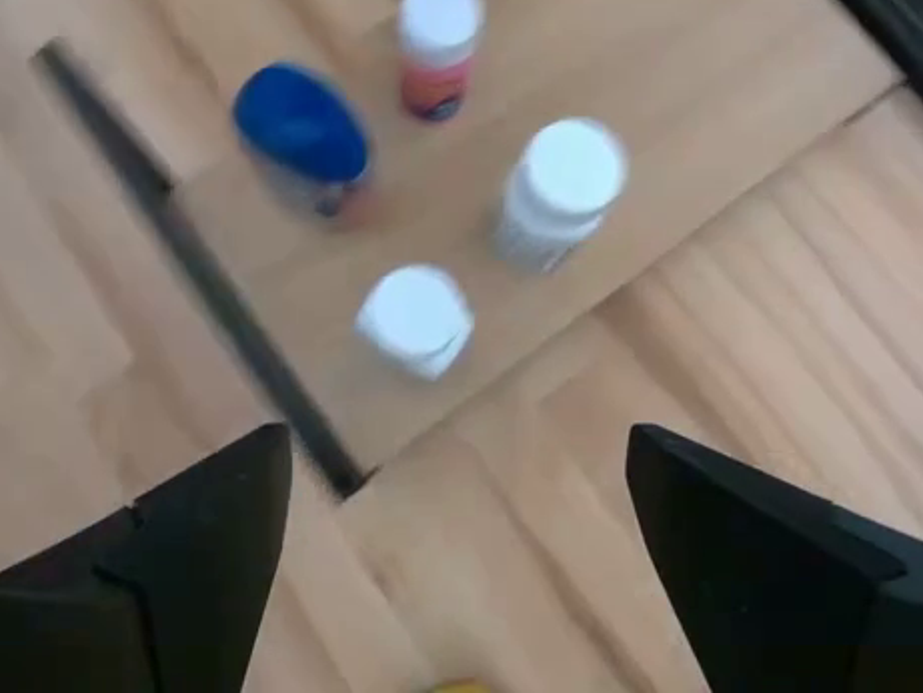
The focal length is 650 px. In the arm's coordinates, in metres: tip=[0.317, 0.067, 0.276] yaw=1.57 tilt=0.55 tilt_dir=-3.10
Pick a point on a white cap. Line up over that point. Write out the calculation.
White cap: at (443, 11)
Spot straight below the gripper: (435, 458)
Error right in the image ≈ 0.002 m
Error up in the image ≈ 0.208 m
Image right, in the arm's axes = (cos(yaw), sin(yaw)) = (cos(1.57), sin(1.57)) = (0.001, 1.000)
Image up, in the arm's axes = (-sin(yaw), cos(yaw)) = (-1.000, 0.001)
Move = error right × image right + error up × image up = 0.002 × (0.001, 1.000) + 0.208 × (-1.000, 0.001) = (-0.208, 0.002) m
Target = tip + move = (0.317, 0.067) + (-0.208, 0.002) = (0.109, 0.069) m
Length of the move = √((-0.208)² + 0.002²) = 0.208 m
Lined up already (within 0.02 m)? 0.208 ≥ 0.02, so no
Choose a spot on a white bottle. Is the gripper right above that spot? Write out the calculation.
White bottle: at (567, 179)
Spot straight below the gripper: (435, 458)
Error right in the image ≈ 0.054 m
Error up in the image ≈ 0.116 m
Image right, in the arm's axes = (cos(yaw), sin(yaw)) = (cos(1.57), sin(1.57)) = (0.001, 1.000)
Image up, in the arm's axes = (-sin(yaw), cos(yaw)) = (-1.000, 0.001)
Move = error right × image right + error up × image up = 0.054 × (0.001, 1.000) + 0.116 × (-1.000, 0.001) = (-0.116, 0.054) m
Target = tip + move = (0.317, 0.067) + (-0.116, 0.054) = (0.201, 0.121) m
Length of the move = √((-0.116)² + 0.054²) = 0.128 m
Lined up (within 0.02 m)? 0.128 ≥ 0.02, so no
